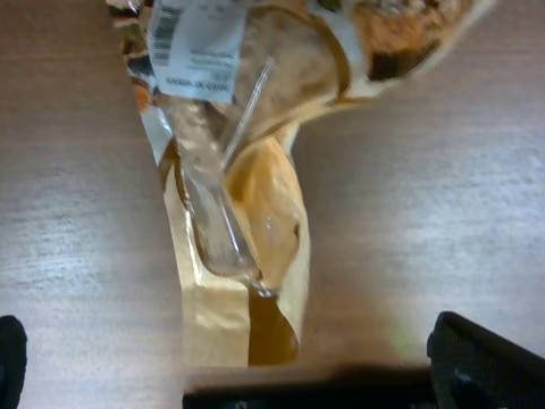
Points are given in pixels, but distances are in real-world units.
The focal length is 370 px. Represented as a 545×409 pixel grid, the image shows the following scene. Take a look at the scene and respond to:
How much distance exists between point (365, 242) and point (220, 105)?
14.3cm

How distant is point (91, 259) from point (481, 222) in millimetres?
252

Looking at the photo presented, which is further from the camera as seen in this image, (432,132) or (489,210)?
(489,210)

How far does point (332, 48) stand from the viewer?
0.13m

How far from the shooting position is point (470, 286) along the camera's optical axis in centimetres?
27.2

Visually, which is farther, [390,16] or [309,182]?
[309,182]

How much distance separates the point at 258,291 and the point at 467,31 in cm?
16.4

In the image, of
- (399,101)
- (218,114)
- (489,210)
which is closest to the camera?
(218,114)

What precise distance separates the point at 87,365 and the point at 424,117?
294 mm

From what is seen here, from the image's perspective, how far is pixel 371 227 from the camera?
0.24 meters

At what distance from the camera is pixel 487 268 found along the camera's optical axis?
26.5 centimetres

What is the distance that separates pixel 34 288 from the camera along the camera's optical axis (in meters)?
0.24

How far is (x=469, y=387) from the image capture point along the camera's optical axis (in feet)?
0.28

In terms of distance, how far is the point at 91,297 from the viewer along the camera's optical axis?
0.802ft

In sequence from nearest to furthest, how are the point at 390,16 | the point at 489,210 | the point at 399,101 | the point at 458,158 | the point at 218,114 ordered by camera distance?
the point at 390,16 → the point at 218,114 → the point at 399,101 → the point at 458,158 → the point at 489,210

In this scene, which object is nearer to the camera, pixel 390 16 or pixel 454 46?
pixel 390 16

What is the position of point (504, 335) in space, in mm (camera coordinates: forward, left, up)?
(301, -181, -103)

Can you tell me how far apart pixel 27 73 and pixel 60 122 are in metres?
0.03

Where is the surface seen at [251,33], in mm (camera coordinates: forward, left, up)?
(133, 8, 62)

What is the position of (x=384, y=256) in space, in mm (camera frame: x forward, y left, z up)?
(251, -73, -34)

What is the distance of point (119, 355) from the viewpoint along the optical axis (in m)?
0.27

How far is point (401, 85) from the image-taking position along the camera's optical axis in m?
0.20

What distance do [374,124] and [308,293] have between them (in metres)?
0.12
